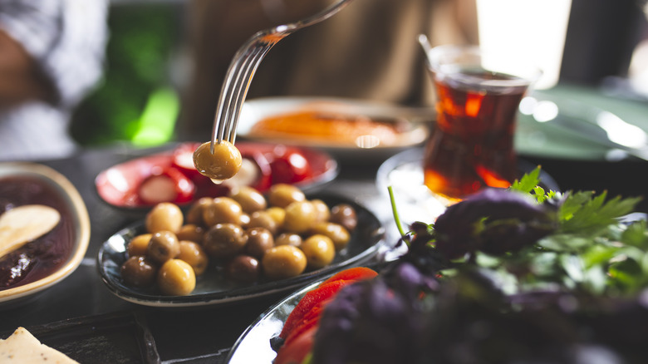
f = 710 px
the dark ceramic plate at x=224, y=287 vs point x=461, y=61 closest ... the dark ceramic plate at x=224, y=287
more distant of the tea glass at x=473, y=119 / the white plate at x=340, y=107 ... the white plate
camera depth of the sliced tomato at x=311, y=304 ... 0.308 m
